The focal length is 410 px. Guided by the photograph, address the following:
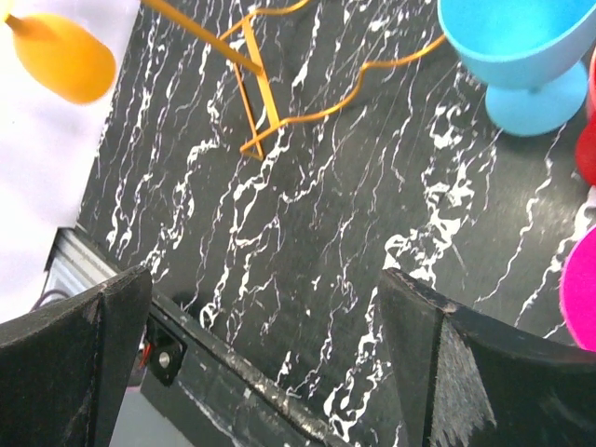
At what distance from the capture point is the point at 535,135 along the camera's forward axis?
1.142ft

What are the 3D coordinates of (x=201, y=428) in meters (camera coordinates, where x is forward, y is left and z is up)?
(0.518, 0.126, -0.269)

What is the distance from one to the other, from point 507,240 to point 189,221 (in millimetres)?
396

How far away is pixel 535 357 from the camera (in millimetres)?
65

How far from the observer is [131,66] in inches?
26.57

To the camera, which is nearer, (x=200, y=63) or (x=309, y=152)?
(x=309, y=152)

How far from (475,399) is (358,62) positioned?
42.3cm

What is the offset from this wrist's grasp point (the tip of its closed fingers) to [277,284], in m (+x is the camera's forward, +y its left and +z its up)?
(0.327, 0.011, -0.053)

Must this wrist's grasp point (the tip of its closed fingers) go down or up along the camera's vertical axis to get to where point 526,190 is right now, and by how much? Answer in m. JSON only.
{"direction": "up", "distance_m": 0.047}

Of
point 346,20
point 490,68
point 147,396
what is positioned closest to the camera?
point 490,68

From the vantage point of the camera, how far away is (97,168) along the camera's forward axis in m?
0.706

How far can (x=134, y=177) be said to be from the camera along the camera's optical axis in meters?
0.643

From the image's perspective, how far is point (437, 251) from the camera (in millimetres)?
382

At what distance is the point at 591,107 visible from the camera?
0.196 metres

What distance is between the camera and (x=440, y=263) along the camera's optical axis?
38.0 cm

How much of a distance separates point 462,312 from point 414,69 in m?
0.365

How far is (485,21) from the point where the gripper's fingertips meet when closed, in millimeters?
245

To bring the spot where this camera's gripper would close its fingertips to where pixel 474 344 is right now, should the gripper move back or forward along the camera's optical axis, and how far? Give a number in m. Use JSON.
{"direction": "back", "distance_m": 0.071}

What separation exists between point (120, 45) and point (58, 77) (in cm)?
33.6

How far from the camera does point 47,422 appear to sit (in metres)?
0.081

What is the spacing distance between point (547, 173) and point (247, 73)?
0.367m

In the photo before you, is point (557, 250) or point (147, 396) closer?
point (557, 250)

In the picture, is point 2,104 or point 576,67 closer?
point 576,67

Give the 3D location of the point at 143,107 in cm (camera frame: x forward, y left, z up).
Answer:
(64.6, 25.0, 18.8)

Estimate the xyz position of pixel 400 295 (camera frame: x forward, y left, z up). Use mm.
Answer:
(122, -31, -22)

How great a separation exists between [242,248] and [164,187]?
0.181 metres

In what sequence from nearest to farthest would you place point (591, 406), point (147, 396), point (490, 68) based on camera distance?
point (591, 406)
point (490, 68)
point (147, 396)
